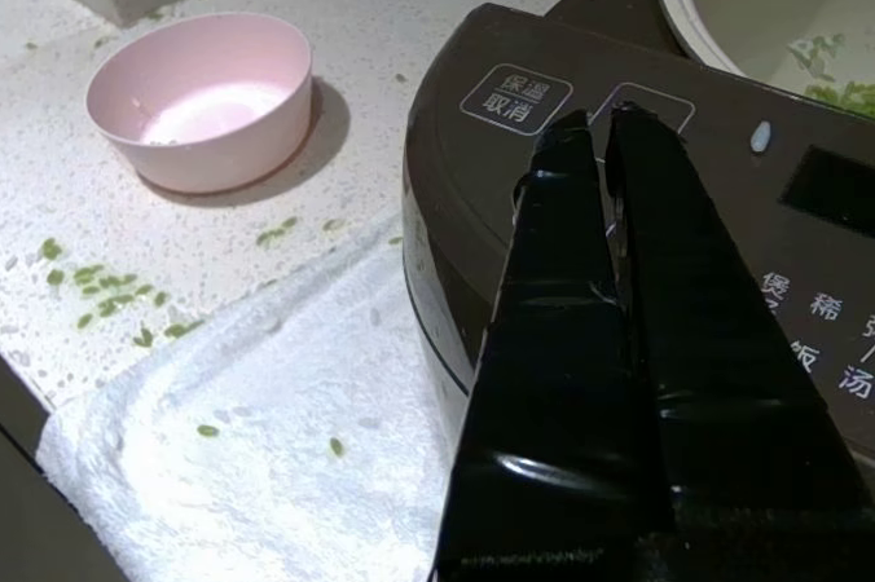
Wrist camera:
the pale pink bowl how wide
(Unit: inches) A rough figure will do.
For the pale pink bowl, the width is 5 inches.
